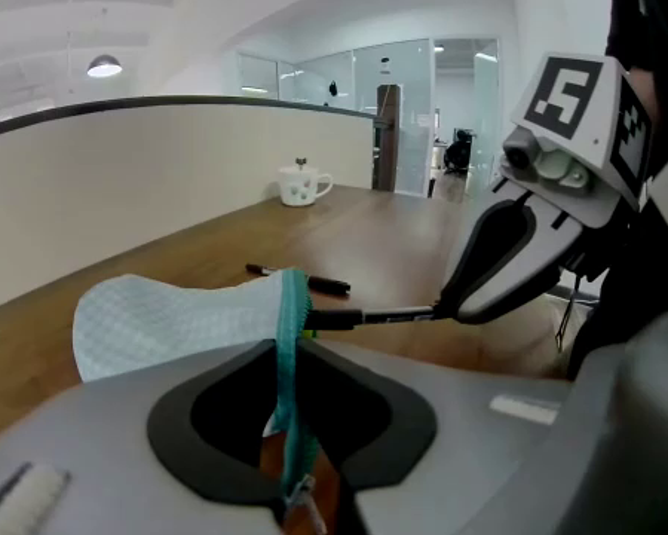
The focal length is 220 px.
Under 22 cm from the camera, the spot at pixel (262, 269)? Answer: No.
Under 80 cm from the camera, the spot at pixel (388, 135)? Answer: No.
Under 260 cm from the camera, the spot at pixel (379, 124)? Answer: Yes.
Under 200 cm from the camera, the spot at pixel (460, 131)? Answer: No.
